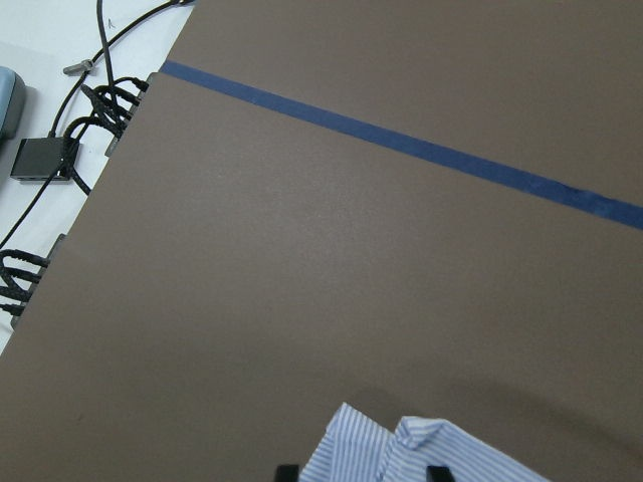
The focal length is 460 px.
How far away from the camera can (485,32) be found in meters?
0.253

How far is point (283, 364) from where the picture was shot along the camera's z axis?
0.772 ft

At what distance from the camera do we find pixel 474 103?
0.798 feet

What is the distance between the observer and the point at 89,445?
0.257 metres

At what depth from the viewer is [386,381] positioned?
217 mm

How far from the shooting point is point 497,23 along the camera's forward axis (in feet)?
0.827

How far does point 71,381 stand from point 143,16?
393 mm

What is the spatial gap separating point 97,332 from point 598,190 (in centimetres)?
27.9

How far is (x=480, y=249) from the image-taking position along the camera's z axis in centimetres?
22.1

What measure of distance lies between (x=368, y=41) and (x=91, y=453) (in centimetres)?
28.2

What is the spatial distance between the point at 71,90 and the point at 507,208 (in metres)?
0.472

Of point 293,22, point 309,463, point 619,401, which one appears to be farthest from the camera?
point 293,22

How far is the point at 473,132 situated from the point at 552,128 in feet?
0.120

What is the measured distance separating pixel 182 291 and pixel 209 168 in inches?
3.03

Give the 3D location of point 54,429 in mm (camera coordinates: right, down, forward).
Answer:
(-155, 110, 267)

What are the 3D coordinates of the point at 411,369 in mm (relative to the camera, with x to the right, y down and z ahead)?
(41, 60, 215)

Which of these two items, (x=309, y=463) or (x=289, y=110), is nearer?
(x=309, y=463)

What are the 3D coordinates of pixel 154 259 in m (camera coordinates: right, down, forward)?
(-0.101, 0.012, 0.279)

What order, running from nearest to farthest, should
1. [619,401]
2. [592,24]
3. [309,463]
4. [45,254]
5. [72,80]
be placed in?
[619,401], [309,463], [592,24], [45,254], [72,80]

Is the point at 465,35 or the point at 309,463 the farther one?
the point at 465,35

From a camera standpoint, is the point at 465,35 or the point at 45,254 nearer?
the point at 465,35

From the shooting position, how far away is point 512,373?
202 mm

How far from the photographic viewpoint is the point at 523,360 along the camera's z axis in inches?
7.96
